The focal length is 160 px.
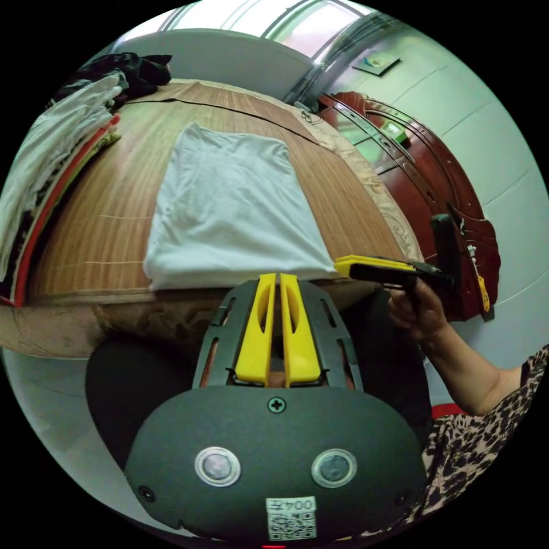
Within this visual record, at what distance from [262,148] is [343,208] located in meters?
0.39

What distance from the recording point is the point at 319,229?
0.44 metres

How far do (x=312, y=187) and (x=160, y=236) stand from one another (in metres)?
0.53

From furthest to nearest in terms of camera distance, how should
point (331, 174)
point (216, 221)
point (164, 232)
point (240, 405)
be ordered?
point (331, 174) → point (216, 221) → point (164, 232) → point (240, 405)

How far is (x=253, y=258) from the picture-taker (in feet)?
0.93

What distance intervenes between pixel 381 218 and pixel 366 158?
80.8cm

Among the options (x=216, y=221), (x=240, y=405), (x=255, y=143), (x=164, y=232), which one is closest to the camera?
(x=240, y=405)

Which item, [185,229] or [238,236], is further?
[238,236]

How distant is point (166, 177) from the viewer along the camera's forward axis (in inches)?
10.35

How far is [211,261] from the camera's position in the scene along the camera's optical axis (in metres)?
0.23

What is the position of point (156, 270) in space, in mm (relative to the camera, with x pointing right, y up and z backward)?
(-169, 12, -191)

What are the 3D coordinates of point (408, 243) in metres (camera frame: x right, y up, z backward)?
(0.857, 0.228, -0.827)

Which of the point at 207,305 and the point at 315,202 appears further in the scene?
the point at 315,202

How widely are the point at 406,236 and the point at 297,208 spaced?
917mm

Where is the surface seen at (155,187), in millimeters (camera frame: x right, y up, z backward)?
(-258, 194, -250)

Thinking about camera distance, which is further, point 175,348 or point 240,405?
point 175,348

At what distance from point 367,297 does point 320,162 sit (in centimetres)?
73.4

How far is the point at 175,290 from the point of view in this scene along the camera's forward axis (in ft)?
0.72

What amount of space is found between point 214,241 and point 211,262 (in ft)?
0.15

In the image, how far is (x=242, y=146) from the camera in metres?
0.44

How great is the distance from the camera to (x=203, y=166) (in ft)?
1.04

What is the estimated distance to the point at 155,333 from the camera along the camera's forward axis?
8.41 inches

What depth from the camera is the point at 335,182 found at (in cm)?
69.2
